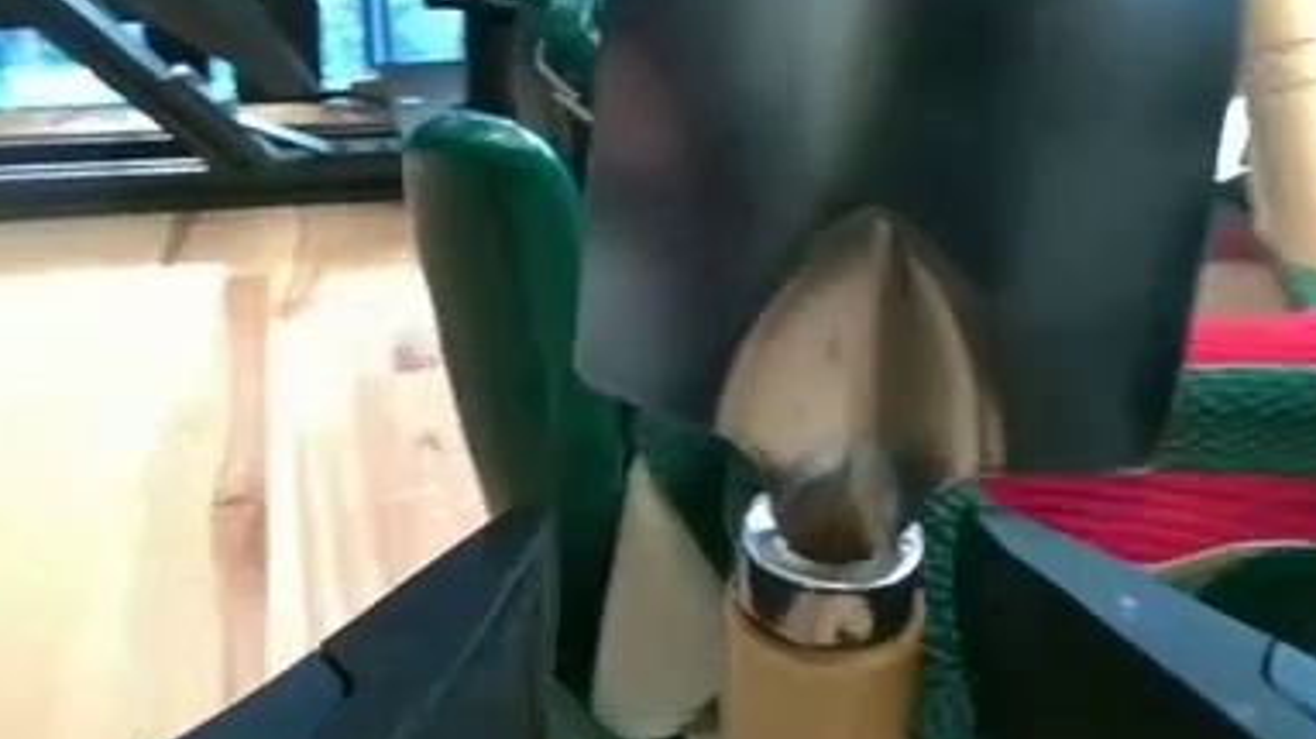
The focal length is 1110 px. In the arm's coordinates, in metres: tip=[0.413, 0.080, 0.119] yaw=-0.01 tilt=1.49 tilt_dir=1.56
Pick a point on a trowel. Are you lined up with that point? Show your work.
Trowel: at (905, 80)
Going straight down, the gripper lands: below the picture
Offset right in the picture ~ 0.006 m
Offset up in the picture ~ -0.011 m (measured parallel to the ground, though from here the point appears above the landing spot)
Picture right, in the arm's axes = (cos(yaw), sin(yaw)) = (cos(-0.01), sin(-0.01)) = (1.000, -0.010)
Picture up, in the arm's axes = (-sin(yaw), cos(yaw)) = (0.010, 1.000)
Move = offset right * picture right + offset up * picture up = 0.006 * (1.000, -0.010) + (-0.011) * (0.010, 1.000) = (0.006, -0.011) m
New position = tip + move = (0.413, 0.080) + (0.006, -0.011) = (0.419, 0.069) m
Length of the move = sqrt(0.006**2 + (-0.011)**2) = 0.013 m
Lined up (within 0.02 m)? 0.013 < 0.02, so yes
